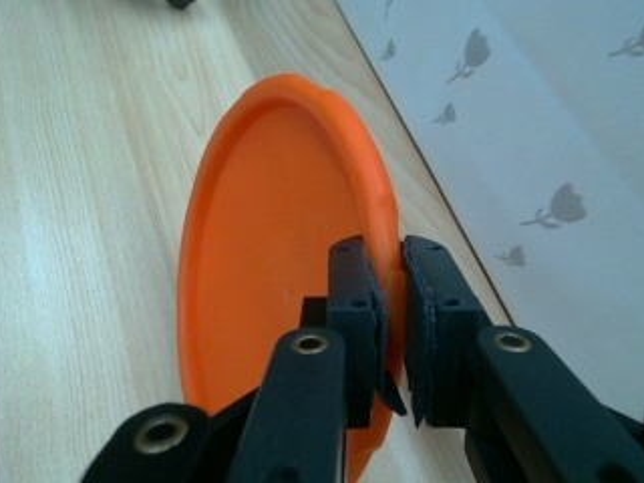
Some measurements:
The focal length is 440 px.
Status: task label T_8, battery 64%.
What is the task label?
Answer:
The task label is T_8.
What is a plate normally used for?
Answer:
A plate is normally used for holding or serving food.
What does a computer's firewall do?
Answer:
It monitors network traffic and blocks connections that its rules don't allow.
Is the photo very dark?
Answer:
No, the scene is lit well enough to see clearly.
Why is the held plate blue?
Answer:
It's orange, not blue.
Estimate, in the real 3D scene, the distance from the wooden counter at <63, 202> to the point at <608, 172>. Tell me briefly.
Answer:
Approximately 26.9 cm.
